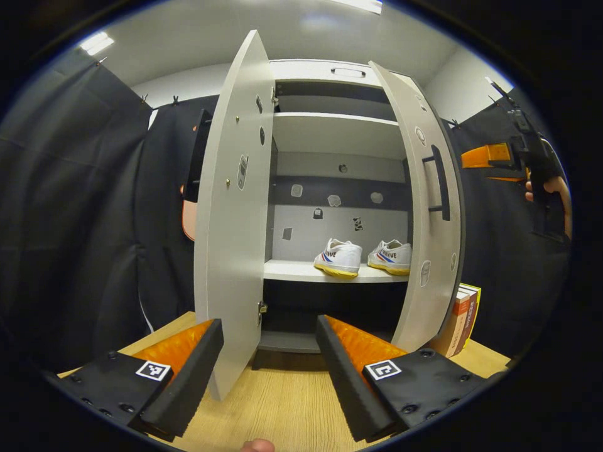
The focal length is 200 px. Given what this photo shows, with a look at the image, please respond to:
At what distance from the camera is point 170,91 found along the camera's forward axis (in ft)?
2.996

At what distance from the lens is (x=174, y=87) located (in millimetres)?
923

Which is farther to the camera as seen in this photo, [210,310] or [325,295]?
[325,295]

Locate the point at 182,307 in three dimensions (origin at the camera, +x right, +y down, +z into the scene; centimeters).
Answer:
(-62.4, 50.6, 86.0)

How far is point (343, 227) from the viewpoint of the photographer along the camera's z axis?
71.3 cm

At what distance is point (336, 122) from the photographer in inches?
19.07

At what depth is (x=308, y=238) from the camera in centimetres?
71.5

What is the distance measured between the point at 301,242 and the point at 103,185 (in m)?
0.878

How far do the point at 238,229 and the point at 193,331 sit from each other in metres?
0.161

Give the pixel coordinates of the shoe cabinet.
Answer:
(336, 135)

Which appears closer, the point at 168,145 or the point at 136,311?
the point at 136,311

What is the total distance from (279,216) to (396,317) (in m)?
0.593

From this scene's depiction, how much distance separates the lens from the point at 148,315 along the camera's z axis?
703 millimetres

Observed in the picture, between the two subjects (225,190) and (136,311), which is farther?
(136,311)

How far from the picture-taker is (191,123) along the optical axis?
85.0 centimetres

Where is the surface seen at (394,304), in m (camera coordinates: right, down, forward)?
(0.371, 0.334, 0.665)

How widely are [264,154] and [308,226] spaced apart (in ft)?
1.293

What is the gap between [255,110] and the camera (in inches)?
11.21
